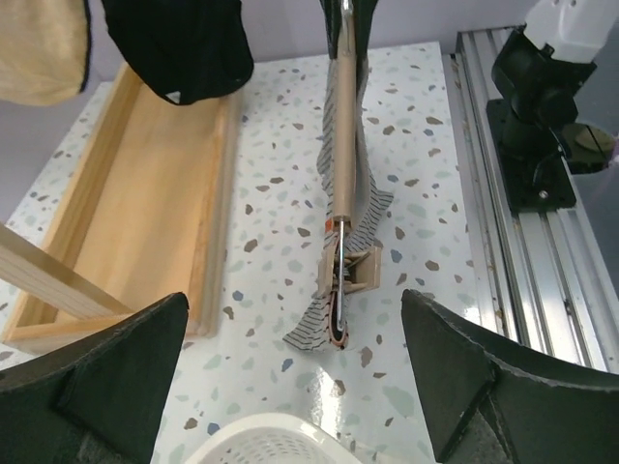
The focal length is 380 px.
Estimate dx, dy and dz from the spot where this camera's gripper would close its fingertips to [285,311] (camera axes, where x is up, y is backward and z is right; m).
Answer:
(-0.063, -0.281, -0.026)

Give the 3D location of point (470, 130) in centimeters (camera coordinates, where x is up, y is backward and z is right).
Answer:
(15.3, -54.7, 22.6)

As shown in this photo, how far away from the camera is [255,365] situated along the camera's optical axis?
0.399m

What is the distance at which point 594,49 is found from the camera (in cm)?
34.8

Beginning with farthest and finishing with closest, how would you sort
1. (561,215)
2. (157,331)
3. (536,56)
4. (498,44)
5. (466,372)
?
(498,44)
(561,215)
(536,56)
(157,331)
(466,372)

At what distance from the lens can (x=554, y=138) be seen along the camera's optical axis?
440 mm

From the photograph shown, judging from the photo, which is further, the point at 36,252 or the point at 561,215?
the point at 561,215

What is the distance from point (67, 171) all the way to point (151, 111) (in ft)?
0.599

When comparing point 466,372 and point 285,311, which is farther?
point 285,311

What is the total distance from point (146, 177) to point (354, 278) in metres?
0.517

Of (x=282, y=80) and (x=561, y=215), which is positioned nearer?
(x=561, y=215)

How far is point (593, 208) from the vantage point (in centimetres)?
42.6

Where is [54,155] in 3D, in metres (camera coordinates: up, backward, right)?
(0.148, -0.692, -0.484)

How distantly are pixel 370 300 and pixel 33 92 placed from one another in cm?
54.2

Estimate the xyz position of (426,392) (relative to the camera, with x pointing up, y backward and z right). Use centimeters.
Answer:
(-5.0, -11.8, 3.5)

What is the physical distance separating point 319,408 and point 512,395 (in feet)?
1.077

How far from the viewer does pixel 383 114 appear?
586 millimetres

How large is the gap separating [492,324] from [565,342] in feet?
0.211

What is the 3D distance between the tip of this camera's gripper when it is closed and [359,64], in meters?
0.149

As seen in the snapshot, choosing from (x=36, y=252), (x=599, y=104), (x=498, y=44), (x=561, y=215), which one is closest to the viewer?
(x=36, y=252)

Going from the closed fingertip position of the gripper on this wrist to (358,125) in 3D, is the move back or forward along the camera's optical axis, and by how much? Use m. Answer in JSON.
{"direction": "forward", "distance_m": 0.058}

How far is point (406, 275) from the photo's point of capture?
0.426 metres

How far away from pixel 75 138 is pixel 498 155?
73.4 cm

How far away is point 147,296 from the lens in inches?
18.51

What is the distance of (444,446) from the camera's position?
0.337 feet

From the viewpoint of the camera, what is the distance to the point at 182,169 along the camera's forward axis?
23.41 inches

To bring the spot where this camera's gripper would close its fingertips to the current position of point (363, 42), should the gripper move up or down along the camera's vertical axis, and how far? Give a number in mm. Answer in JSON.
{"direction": "up", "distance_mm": 134}
